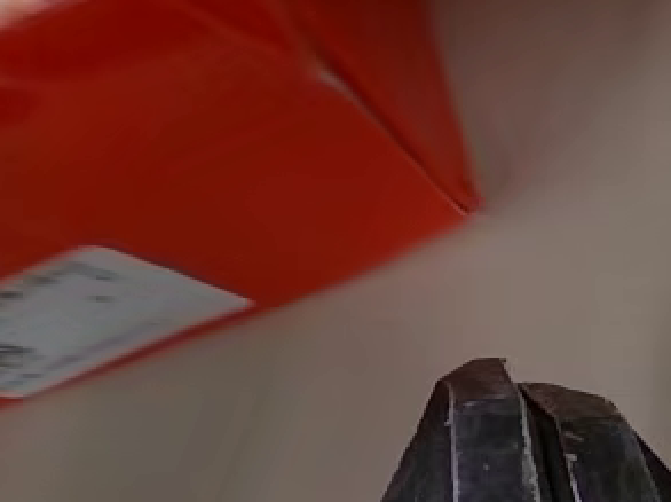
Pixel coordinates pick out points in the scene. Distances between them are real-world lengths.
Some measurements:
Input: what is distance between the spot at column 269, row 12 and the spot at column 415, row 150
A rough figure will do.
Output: Somewhere around 3cm.
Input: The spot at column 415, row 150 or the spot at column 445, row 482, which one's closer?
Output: The spot at column 445, row 482 is closer.
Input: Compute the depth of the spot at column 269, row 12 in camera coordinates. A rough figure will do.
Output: Maybe 10cm.
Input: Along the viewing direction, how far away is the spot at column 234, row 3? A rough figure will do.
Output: 9cm, roughly.
